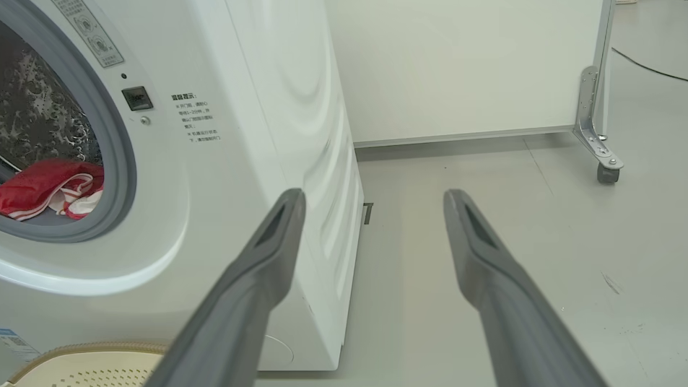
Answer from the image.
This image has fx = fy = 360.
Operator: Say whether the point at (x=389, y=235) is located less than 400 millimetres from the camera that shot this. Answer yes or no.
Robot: no
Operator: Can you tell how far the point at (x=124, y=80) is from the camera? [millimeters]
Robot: about 309 millimetres
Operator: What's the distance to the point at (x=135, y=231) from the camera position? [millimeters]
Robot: about 429 millimetres
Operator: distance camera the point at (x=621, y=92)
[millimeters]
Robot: about 1126 millimetres
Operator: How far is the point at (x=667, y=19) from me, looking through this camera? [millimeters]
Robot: about 1608 millimetres
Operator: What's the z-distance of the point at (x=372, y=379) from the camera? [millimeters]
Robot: about 550 millimetres
